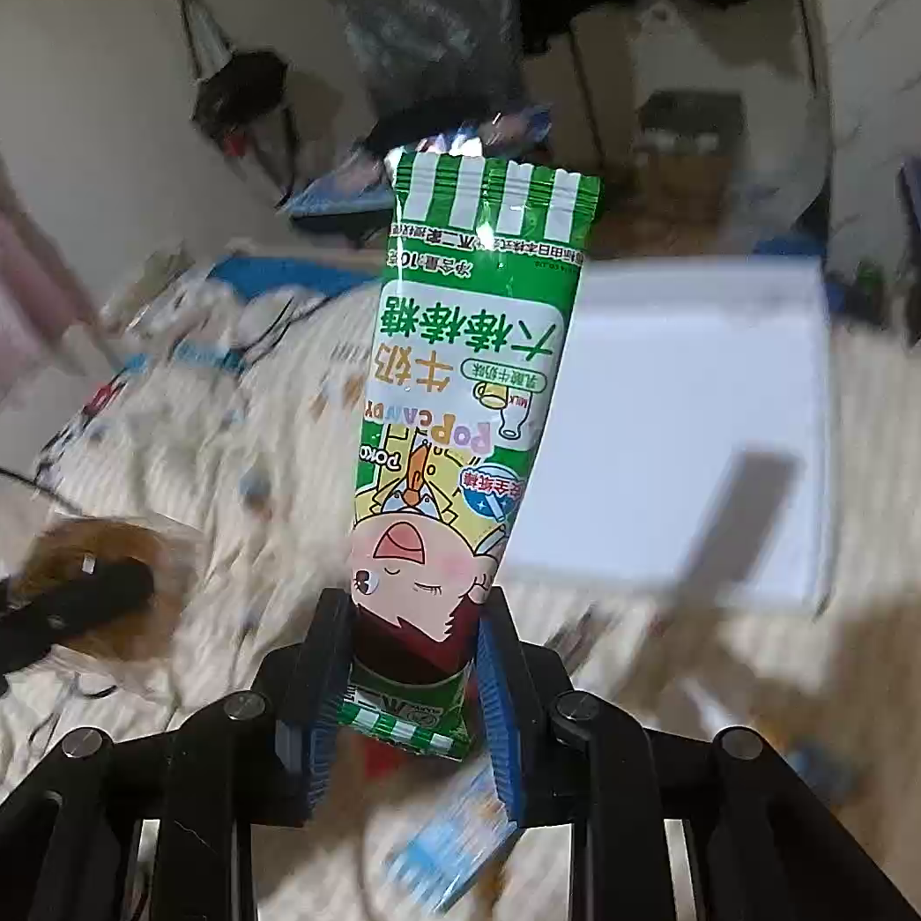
Would the blue snack packet near (x=450, y=839) need a longer hook than the long green candy packet near (x=464, y=398) to pull it in to the camera? Yes.
First claim: the long green candy packet near (x=464, y=398) is not nearer the camera than the blue snack packet near (x=450, y=839). Second claim: the blue snack packet near (x=450, y=839) is not nearer the camera than the long green candy packet near (x=464, y=398). Which is accurate, the first claim or the second claim? The second claim.
